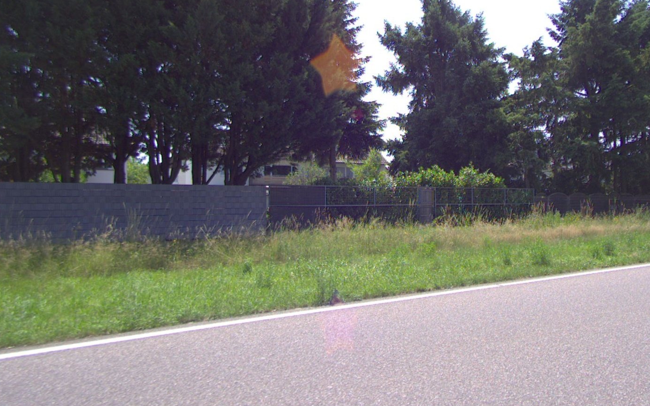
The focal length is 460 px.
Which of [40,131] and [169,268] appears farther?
[40,131]

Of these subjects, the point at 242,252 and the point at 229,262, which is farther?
the point at 242,252

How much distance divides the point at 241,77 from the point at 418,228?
679 centimetres

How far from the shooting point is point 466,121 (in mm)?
30380

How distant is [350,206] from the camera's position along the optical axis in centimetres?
1928

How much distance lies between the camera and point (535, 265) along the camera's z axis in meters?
8.55

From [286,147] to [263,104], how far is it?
2.75 metres

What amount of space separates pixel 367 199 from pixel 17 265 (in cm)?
1358

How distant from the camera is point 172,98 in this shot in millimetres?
13243

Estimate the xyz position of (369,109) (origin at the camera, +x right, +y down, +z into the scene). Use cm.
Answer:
(241, -480, 2428)

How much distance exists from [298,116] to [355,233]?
5.39 metres

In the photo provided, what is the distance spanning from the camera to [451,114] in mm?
28862

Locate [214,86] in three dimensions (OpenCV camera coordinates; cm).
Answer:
(-304, -310, 1290)

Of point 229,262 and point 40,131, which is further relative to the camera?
point 40,131

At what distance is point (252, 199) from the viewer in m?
17.3

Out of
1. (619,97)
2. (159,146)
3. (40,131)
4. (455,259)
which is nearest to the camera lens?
(455,259)

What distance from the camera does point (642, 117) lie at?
25.5 meters

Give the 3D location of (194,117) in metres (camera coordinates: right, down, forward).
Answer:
(-3.62, -2.31, 13.05)

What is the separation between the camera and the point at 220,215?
1677 centimetres

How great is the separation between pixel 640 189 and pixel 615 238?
71.4 feet

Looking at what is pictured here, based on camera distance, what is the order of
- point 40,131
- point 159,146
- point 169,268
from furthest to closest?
point 159,146 → point 40,131 → point 169,268

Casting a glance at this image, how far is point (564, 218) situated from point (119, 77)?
48.8ft

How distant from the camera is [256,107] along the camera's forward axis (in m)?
14.0
